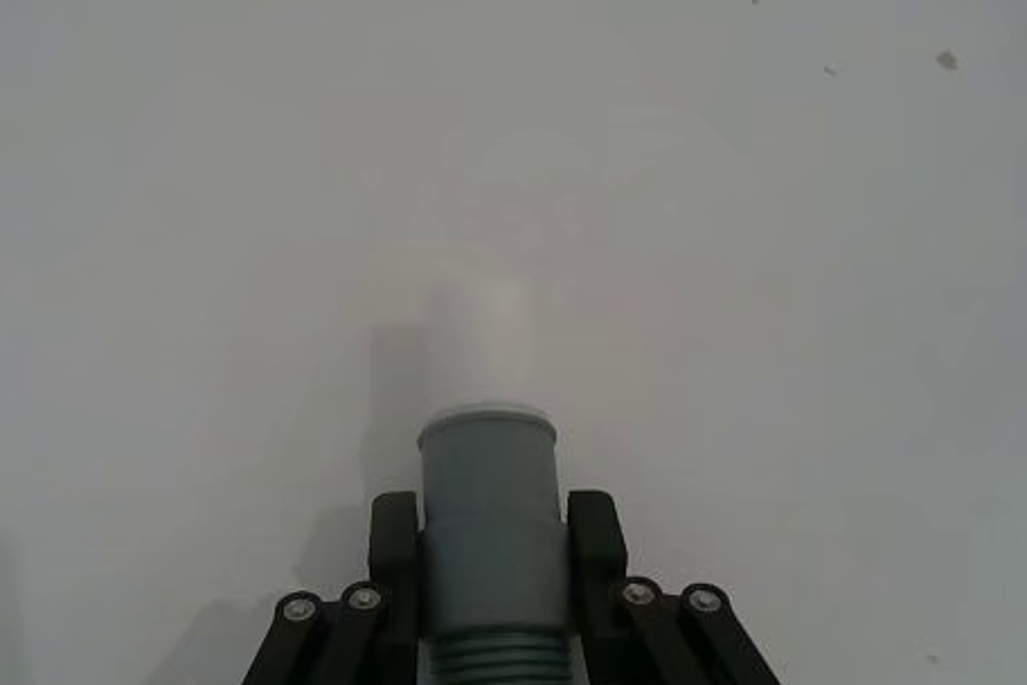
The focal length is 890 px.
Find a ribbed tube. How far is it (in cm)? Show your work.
Position in the image: (516, 668)
Edge pixels: (433, 672), (568, 667)
Size in the image = sqrt((568 - 433)^2 + (672 - 667)^2) = 135 px
Physical size: about 2.3 cm
Distance from the camera = focal length * physical size / size in the image = 890 * 2.3 / 135 = 15.2 cm
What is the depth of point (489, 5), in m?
0.26
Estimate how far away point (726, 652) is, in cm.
13.8
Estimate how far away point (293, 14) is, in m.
0.26
